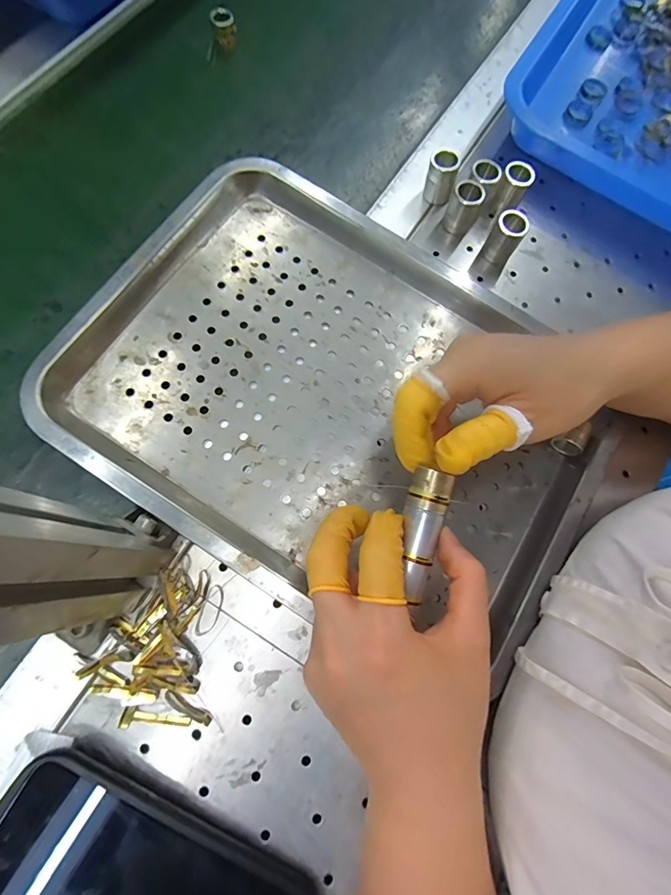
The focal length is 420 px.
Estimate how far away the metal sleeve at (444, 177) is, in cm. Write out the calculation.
Endpoints: (448, 149), (434, 206)
True size: about 4.6 cm
Size in pixels = sqrt((448 - 434)^2 + (206 - 149)^2) = 59 px
Depth = focal length * true size / size in pixels = 420 * 4.6 / 59 = 32.7 cm
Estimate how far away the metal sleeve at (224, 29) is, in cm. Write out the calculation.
Endpoints: (219, 6), (228, 52)
True size: about 4.2 cm
Size in pixels = sqrt((228 - 219)^2 + (52 - 6)^2) = 47 px
Depth = focal length * true size / size in pixels = 420 * 4.2 / 47 = 37.5 cm
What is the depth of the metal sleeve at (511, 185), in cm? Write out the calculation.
Endpoints: (514, 160), (497, 216)
True size: about 4.6 cm
Size in pixels = sqrt((514 - 497)^2 + (216 - 160)^2) = 59 px
Depth = focal length * true size / size in pixels = 420 * 4.6 / 59 = 32.7 cm
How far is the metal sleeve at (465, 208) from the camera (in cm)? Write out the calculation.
Endpoints: (474, 180), (452, 235)
True size: about 4.6 cm
Size in pixels = sqrt((474 - 452)^2 + (235 - 180)^2) = 59 px
Depth = focal length * true size / size in pixels = 420 * 4.6 / 59 = 32.7 cm
